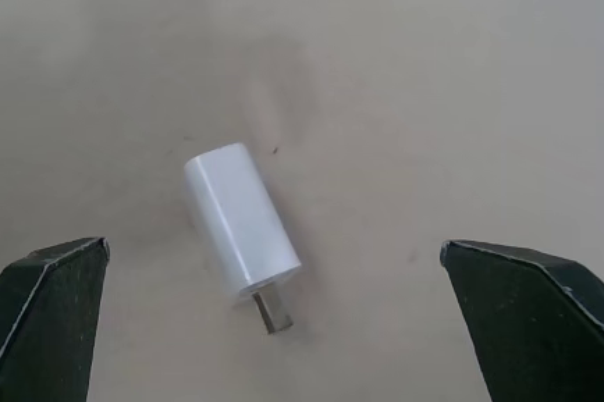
Okay, and how long is the white charger? Tell me briefly.
=> It comes to about 63 mm.
How far into the scene is the white charger, counting from the camera? Tell me briefly.
=> It's about 167 mm away.
How wide should I open the fingers to get around the white charger? Tell me briefly.
=> Looks like 22 mm.
